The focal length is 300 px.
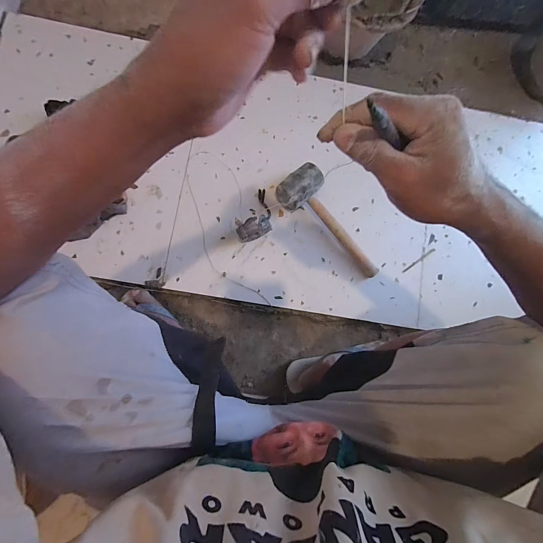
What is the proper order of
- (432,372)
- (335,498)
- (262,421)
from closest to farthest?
(335,498) < (432,372) < (262,421)

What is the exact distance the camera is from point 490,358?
27.9cm

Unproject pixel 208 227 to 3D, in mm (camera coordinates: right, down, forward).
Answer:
(-147, -104, 708)

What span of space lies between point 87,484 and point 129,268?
0.482m

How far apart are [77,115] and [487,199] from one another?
10.42 inches

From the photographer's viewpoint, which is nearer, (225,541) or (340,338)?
(225,541)

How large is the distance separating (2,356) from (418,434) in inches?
14.22

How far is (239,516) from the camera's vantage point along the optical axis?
0.699 feet

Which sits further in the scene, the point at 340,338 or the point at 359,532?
the point at 340,338

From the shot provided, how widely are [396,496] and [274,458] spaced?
4.54 inches

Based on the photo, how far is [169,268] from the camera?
0.691 m

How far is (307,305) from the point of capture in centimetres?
70.4

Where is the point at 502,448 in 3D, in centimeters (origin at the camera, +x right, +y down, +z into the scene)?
(20.3, 15.6, 26.6)

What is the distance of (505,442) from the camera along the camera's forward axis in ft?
0.867

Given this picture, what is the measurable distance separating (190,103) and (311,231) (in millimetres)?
578

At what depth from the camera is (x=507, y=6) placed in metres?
0.798

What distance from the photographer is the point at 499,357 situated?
10.79 inches

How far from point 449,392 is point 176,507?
0.258m

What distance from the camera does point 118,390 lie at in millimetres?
263

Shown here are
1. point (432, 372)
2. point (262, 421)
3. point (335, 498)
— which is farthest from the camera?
point (262, 421)

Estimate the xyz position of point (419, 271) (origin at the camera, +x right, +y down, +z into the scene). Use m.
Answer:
(0.363, -0.001, 0.741)

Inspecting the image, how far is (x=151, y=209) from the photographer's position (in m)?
0.699

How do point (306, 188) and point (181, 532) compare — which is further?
point (306, 188)
